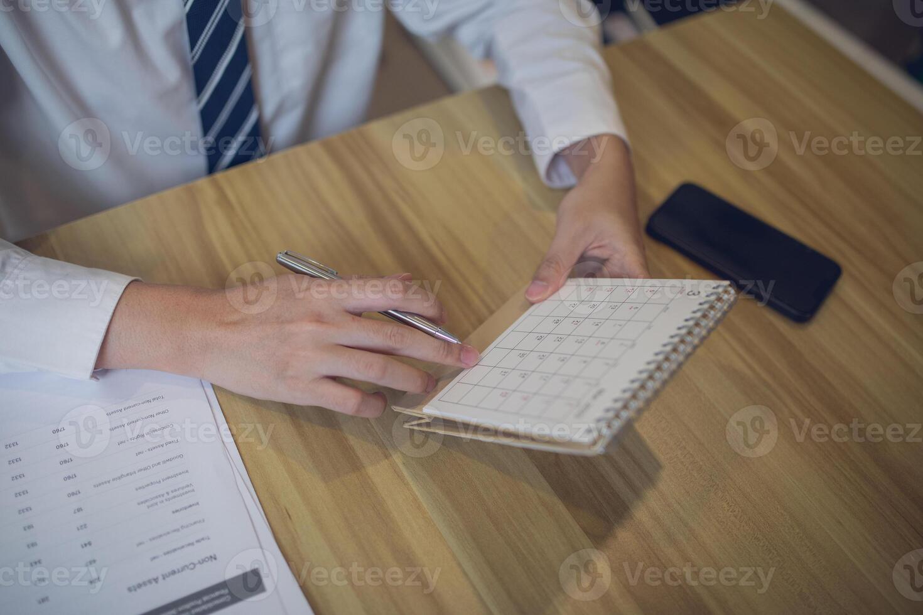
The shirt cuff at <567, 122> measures 8 cm across.
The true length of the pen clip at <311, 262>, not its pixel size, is 4 cm.
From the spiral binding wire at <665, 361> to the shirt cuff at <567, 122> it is 26 cm.
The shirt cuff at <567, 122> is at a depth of 58 cm.
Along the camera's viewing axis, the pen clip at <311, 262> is 48 cm out.
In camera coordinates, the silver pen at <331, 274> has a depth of 48 cm.
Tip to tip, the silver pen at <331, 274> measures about 13 cm.
